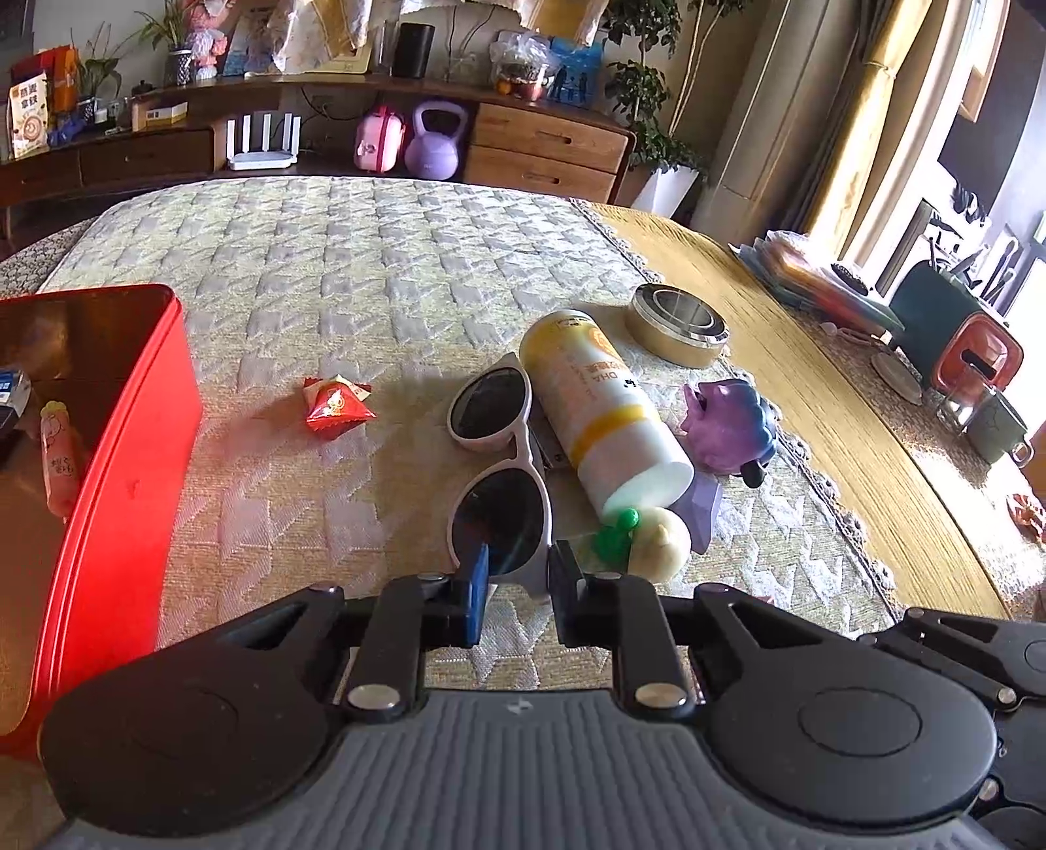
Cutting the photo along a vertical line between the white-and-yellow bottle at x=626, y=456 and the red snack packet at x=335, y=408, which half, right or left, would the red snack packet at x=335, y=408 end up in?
left
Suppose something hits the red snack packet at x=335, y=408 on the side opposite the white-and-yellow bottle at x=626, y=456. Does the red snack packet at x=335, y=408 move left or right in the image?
right
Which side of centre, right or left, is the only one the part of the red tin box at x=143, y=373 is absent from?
right
